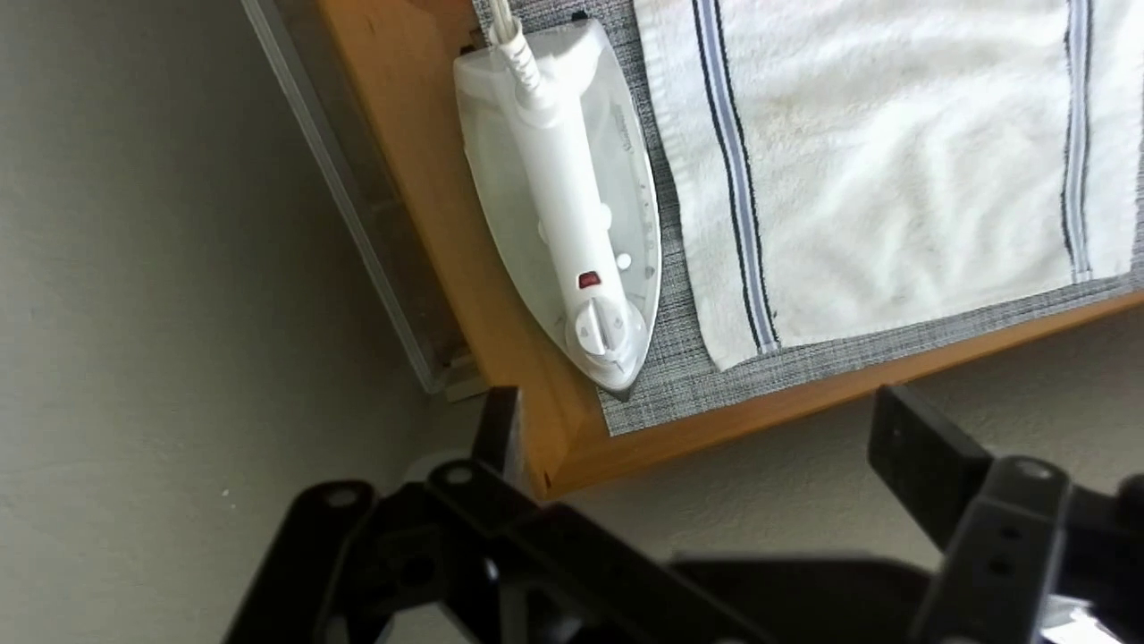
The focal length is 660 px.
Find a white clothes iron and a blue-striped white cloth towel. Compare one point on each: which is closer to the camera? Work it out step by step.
White clothes iron: pixel (550, 123), depth ≈ 31.3 cm
Blue-striped white cloth towel: pixel (899, 132), depth ≈ 43.6 cm
Depths: 31.3 < 43.6
Answer: white clothes iron
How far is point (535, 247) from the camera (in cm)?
41.3
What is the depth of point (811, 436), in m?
0.593
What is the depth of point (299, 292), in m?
0.779
